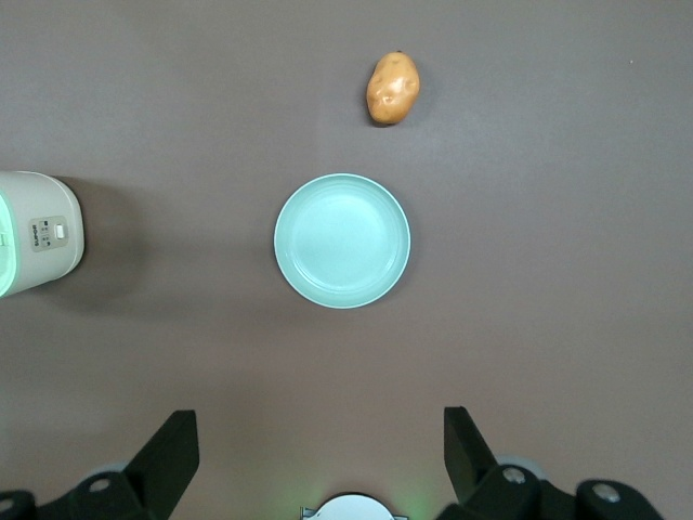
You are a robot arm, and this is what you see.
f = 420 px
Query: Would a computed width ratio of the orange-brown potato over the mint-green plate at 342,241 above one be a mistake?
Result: yes
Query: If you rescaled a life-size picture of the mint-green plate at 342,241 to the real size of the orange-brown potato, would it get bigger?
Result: no
